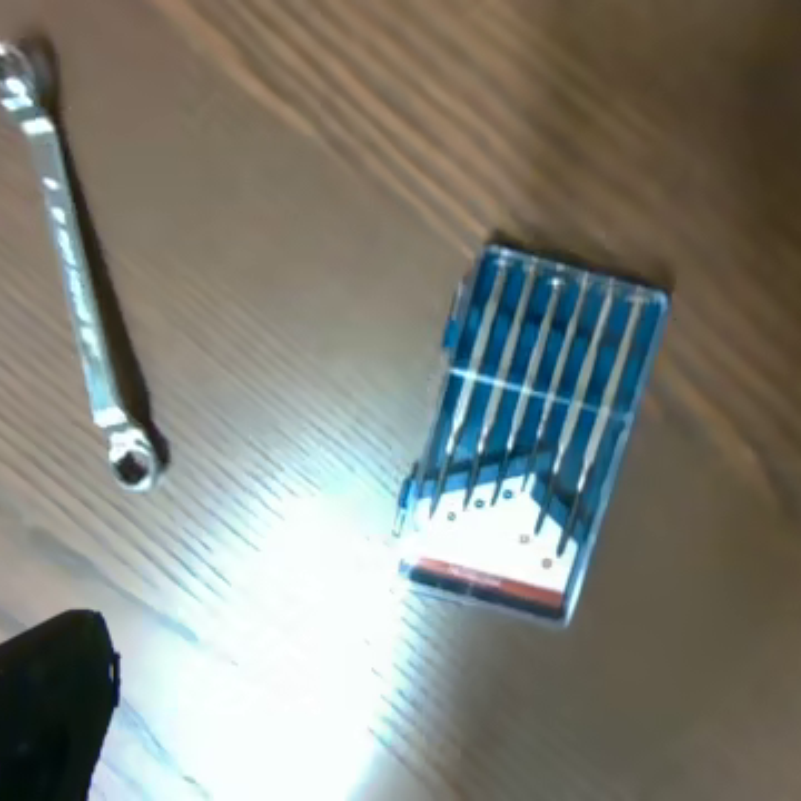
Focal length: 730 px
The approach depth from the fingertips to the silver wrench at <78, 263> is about 19 centimetres.
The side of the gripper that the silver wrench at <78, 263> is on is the left.
